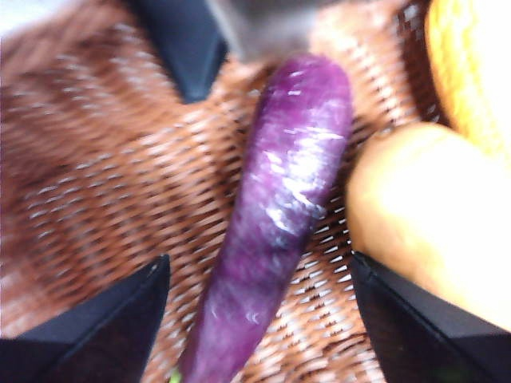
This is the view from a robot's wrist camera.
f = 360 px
How far above or below the gripper's pointing line is the basket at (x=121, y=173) in the wrist camera image? Measure in cm. Roughly is fine.
=> 2 up
Estimate how far from the lens the basket is. Measure in cm. Roughly is fine. Leave out the unit.
=> 17
sideways move needed to align with the basket? Measure in cm. Roughly is fine.
=> 6 left
Is the eggplant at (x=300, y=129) to your left, gripper-wise?
=> nope
From the gripper's perspective, how far above or below its aim is the eggplant? Measure in cm. Roughly is fine.
=> 5 up
How far is the eggplant from where the picture was taken? Measure in cm. Roughly is fine. Leave out the unit.
=> 12
